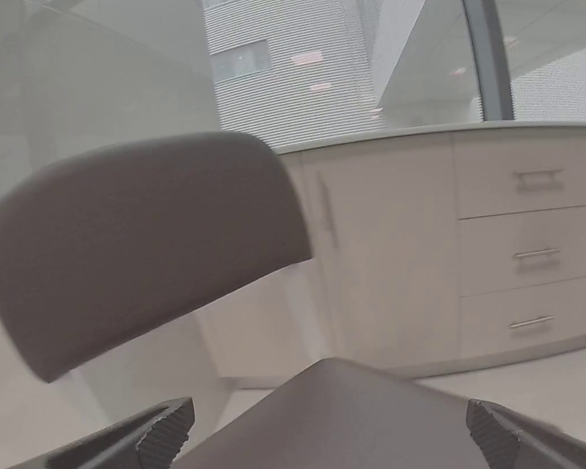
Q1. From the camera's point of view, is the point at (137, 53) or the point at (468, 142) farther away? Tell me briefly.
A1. Looks like the point at (137, 53).

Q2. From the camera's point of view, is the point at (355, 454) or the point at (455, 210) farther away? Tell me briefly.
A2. Looks like the point at (455, 210).

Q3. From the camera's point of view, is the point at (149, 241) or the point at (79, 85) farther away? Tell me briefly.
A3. Looks like the point at (79, 85).

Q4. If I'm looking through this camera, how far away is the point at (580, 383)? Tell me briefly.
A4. Estimated at 60.5 cm.

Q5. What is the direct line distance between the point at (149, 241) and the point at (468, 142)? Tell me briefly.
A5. Around 71.3 cm, point to point.

